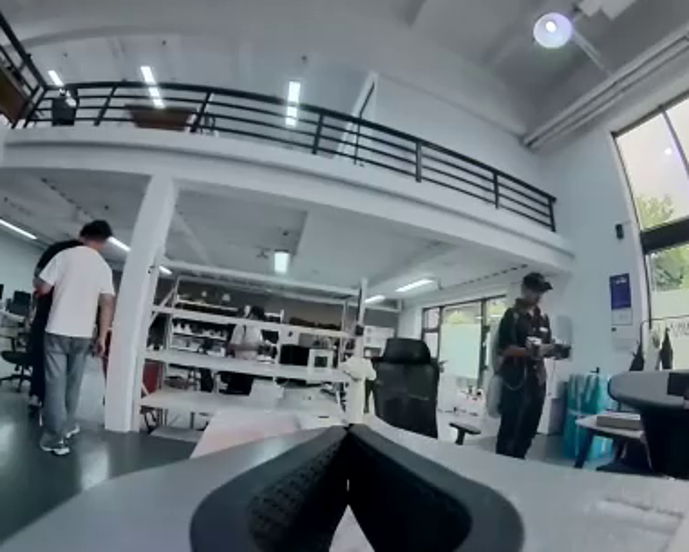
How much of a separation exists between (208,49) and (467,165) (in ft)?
16.998

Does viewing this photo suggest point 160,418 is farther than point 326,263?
No

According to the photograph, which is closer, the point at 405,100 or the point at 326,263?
the point at 405,100

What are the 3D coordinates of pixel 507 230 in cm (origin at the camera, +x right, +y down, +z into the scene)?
(201.5, -57.4, 308.2)

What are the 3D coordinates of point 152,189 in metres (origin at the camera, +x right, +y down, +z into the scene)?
(-1.766, -0.814, 2.179)

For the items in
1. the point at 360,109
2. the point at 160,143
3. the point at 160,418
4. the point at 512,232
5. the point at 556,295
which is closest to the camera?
the point at 160,143

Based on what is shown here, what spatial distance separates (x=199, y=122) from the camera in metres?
2.618

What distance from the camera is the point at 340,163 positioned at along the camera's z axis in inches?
102.39

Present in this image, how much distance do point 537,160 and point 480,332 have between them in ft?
11.227

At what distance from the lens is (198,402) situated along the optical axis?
2197 mm

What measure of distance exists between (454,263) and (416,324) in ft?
7.313

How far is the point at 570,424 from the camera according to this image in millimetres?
2261

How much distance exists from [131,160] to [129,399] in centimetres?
220.6

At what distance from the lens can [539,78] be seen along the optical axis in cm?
360.8

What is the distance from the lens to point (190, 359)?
7.322 feet

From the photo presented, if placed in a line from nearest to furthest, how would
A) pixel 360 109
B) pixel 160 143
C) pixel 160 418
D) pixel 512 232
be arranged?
pixel 160 143
pixel 160 418
pixel 512 232
pixel 360 109

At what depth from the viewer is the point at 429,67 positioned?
3.616 m

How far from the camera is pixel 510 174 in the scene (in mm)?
3787

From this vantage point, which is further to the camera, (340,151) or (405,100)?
(405,100)

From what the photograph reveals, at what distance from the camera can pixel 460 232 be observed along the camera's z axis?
291.0 centimetres

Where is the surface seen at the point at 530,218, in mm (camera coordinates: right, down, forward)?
(2806, -894, 3626)

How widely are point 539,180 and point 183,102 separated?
17.572ft

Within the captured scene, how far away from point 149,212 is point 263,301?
4.583 metres
